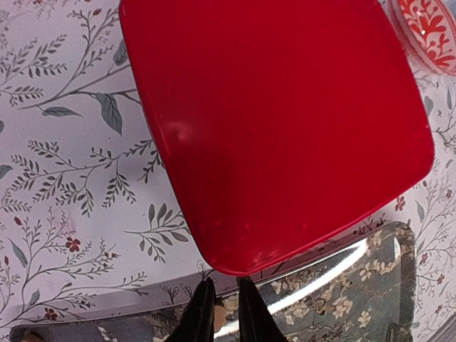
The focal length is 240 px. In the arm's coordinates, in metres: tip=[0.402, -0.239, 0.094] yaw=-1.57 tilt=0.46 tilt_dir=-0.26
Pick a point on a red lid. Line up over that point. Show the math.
Red lid: at (286, 113)
Where the gripper would land: (220, 267)
Gap right in the picture: about 0.034 m
Gap up in the picture: about 0.079 m
Picture right, in the arm's axes = (cos(yaw), sin(yaw)) = (cos(-1.57), sin(-1.57)) = (0.001, -1.000)
Picture up, in the arm's axes = (-sin(yaw), cos(yaw)) = (1.000, 0.001)
Move = gap right * picture right + gap up * picture up = 0.034 * (0.001, -1.000) + 0.079 * (1.000, 0.001) = (0.079, -0.034) m
Goal = tip + move = (0.402, -0.239) + (0.079, -0.034) = (0.481, -0.273) m
Length of the move = sqrt(0.079^2 + (-0.034)^2) = 0.086 m
Already lined up (within 0.02 m)? 0.086 >= 0.02, so no
